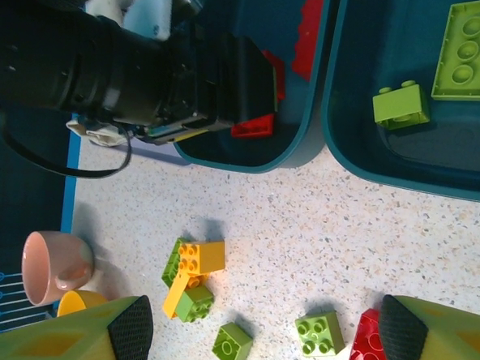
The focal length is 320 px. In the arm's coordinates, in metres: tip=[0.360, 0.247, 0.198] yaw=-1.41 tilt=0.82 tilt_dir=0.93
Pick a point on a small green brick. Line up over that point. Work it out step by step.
Small green brick: pixel (319, 332)
Spot straight below the gripper: (411, 256)
Gap right in the image ~ -0.068 m
Gap up in the image ~ -0.064 m
Image right, in the arm's axes = (cos(yaw), sin(yaw)) = (cos(-1.41), sin(-1.41)) = (0.160, -0.987)
Image up, in the arm's axes = (-sin(yaw), cos(yaw)) = (0.987, 0.160)
Move = gap right * image right + gap up * image up = -0.068 * (0.160, -0.987) + (-0.064) * (0.987, 0.160) = (-0.074, 0.057) m
Goal = tip + move = (0.360, 0.247) + (-0.074, 0.057) = (0.286, 0.304) m
Distance to move = sqrt((-0.074)**2 + 0.057**2) = 0.093 m
Already lined up (within 0.02 m)? 0.093 >= 0.02, so no
